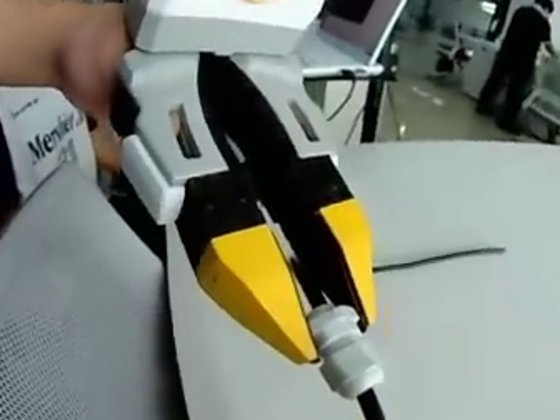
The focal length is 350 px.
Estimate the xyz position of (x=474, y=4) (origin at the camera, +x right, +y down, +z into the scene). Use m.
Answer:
(2.460, -3.124, 3.902)

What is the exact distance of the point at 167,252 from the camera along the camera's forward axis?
400mm

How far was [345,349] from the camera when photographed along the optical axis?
10.6cm

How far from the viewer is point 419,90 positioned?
3556 mm

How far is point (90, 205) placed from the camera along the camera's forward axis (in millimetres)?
309

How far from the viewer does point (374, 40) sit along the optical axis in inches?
20.52

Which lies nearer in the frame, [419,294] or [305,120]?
[305,120]

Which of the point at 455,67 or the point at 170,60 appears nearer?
the point at 170,60

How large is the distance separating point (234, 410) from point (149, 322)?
0.411 ft

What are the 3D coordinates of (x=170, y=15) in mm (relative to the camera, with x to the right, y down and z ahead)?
(-44, -72, 113)

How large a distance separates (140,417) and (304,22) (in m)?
0.286

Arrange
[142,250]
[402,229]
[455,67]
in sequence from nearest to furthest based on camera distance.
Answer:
[142,250]
[402,229]
[455,67]

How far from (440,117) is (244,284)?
328.4cm

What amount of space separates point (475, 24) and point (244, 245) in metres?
5.381

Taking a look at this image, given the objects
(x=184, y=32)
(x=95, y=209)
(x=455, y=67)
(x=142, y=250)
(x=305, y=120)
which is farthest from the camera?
(x=455, y=67)

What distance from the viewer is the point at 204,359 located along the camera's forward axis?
0.929 ft

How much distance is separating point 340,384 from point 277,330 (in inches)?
1.05

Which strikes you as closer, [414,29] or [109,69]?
[109,69]

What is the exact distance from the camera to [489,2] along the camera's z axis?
3783mm

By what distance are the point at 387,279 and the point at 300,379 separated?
148 millimetres

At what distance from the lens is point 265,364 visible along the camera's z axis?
0.278 metres

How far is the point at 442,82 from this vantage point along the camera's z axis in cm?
385.7

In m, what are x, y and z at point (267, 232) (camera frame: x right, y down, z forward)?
(-0.004, 0.007, 0.114)
